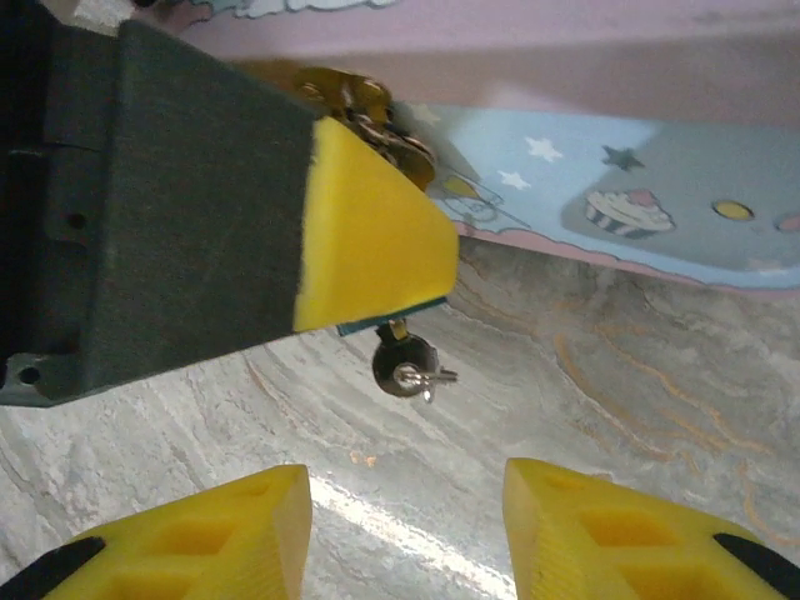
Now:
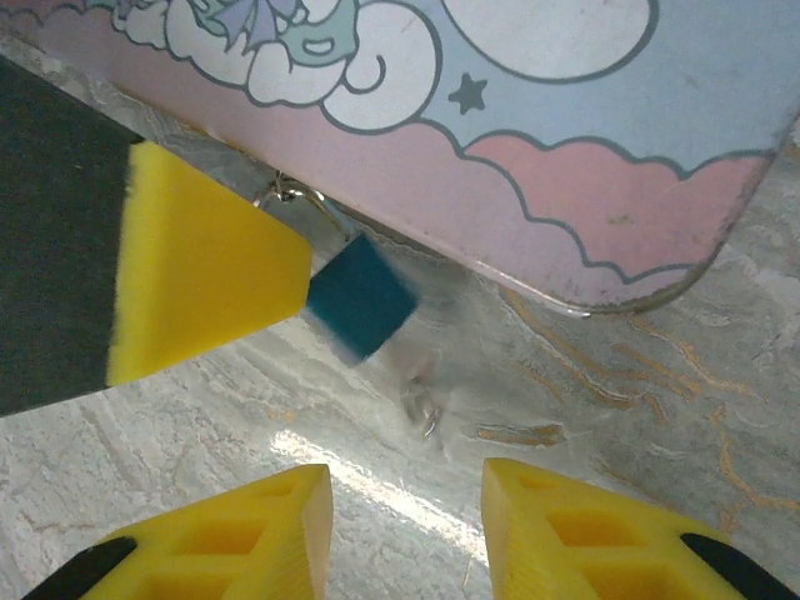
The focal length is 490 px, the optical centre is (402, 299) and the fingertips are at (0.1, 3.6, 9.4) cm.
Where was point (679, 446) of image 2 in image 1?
[710, 494]
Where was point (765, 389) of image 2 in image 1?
[779, 449]
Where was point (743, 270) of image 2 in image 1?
[757, 353]
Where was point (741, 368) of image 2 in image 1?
[759, 431]
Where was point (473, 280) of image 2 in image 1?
[534, 351]
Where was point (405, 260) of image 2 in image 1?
[476, 332]
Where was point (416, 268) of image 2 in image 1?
[486, 339]
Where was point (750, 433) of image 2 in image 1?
[768, 484]
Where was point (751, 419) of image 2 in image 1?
[768, 473]
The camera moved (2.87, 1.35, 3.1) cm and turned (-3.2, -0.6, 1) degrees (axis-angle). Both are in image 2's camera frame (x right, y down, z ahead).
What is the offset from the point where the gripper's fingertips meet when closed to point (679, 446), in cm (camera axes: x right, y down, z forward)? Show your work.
Match in image 1: (710, 494)
Lens distortion: small
Corrected for the turn = (710, 494) rotated by (3.2, 0.6, -1) degrees = (714, 459)
Parallax in x = 714 - 679 = 35 px
Pixels from centre = 714 - 402 = 312 px
Depth = (focal length × move right - pixels from centre × move ahead) / parallax = (490 × 2.87 - 312 × 3.1) / 35 = (1406.3 - 967.2) / 35 = 439.1 / 35 = 12.5 cm
Right of the camera = (x - centre x) × depth / focal length = (679 - 402) × 12.5 / 490 = 7.1 cm
Down from the camera = (y - centre y) × depth / focal length = (446 - 299) × 12.5 / 490 = 3.8 cm
From the fingertips = (right, down, depth) - fingertips = (7.1, 3.8, 12.5) - (0.1, 3.6, 9.4) = (7.0, 0.2, 3.1) cm
Is that point where the fingertips would close? no
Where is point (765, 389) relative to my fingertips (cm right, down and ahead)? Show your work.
Match in image 1: (779, 449)
Lens distortion: small
Corrected for the turn = (779, 449) rotated by (3.2, 0.6, -1) degrees = (784, 414)
Parallax in y = 414 - 389 = 25 px
Pixels from centre = 414 - 299 = 115 px
Depth = (focal length × move down - pixels from centre × move ahead) / parallax = (490 × 1.35 - 115 × 3.1) / 25 = (661.5 - 356.5) / 25 = 305 / 25 = 12.2 cm
Right of the camera ≈ 9.2 cm
Down from the camera ≈ 2.3 cm
From the fingertips = (right, down, depth) - fingertips = (9.2, 2.3, 12.2) - (0.1, 3.6, 9.4) = (9.1, -1.3, 2.8) cm
Is that point where the fingertips would close? no
